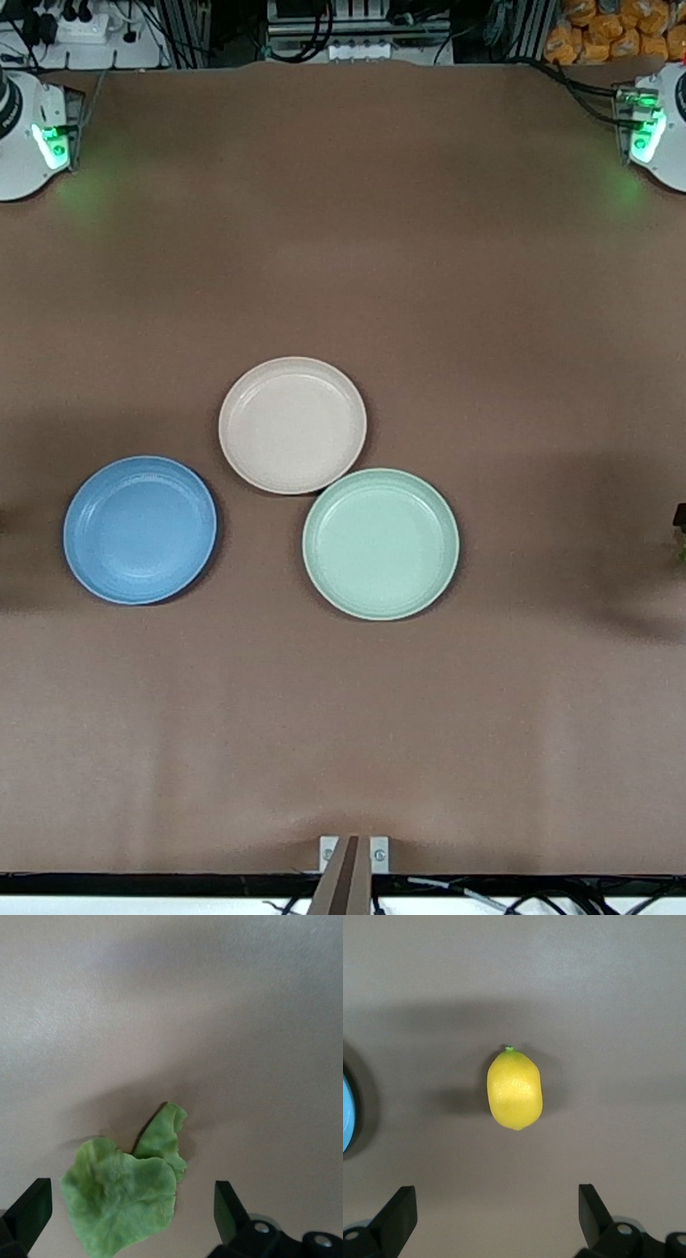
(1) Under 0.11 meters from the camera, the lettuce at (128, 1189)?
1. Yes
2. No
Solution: 2
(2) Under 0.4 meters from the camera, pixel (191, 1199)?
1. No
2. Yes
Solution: 2
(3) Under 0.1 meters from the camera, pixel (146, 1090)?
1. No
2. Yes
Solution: 1
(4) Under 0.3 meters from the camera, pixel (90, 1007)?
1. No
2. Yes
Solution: 2
